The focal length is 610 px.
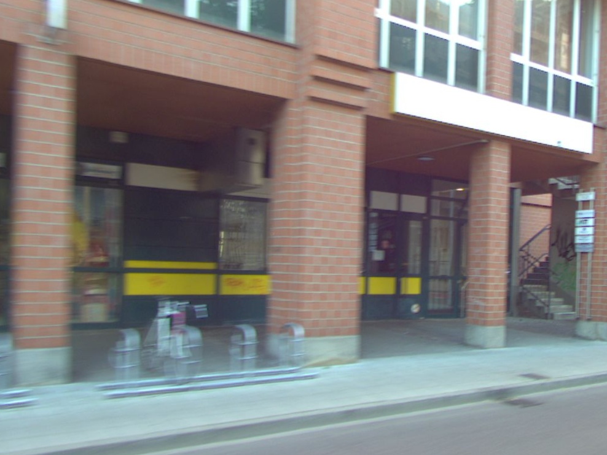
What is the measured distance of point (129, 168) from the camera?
11.6m

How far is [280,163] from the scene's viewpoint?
894 cm

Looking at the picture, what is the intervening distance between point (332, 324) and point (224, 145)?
14.5 feet

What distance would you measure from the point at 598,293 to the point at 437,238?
21.5 feet

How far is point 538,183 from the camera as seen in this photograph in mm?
17393

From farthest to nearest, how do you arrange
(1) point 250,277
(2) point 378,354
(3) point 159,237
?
1. (1) point 250,277
2. (3) point 159,237
3. (2) point 378,354

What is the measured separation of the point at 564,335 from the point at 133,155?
9.48m

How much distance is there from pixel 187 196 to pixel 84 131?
2119 mm

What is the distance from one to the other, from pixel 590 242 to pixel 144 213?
9.09 m

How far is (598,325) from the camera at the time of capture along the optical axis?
1242 centimetres

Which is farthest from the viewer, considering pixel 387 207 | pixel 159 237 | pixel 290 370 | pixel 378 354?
pixel 387 207

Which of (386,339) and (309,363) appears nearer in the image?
(309,363)

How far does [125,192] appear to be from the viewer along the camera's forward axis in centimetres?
1145

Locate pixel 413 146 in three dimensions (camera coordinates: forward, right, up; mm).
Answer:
(12040, 2179, 1526)

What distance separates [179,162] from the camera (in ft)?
39.4

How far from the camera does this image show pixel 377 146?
40.0 ft

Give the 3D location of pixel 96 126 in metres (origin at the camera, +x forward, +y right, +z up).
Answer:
(11.28, -3.68, 1.71)

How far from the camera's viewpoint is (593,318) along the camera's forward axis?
41.0ft

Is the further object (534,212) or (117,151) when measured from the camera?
(534,212)

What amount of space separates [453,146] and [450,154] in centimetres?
86

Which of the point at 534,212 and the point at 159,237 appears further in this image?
the point at 534,212

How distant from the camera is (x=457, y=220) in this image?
15.8 meters

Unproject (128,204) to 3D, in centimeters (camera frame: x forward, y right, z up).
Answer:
(1150, -321, 39)
